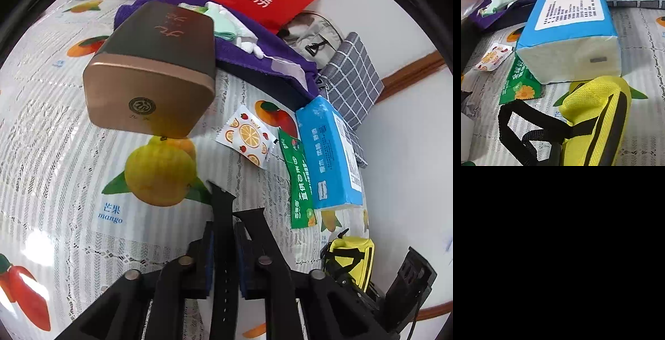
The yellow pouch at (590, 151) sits 2.6 in from the camera.
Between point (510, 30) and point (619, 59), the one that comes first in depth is point (619, 59).
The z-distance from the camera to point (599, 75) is 6.2 in.
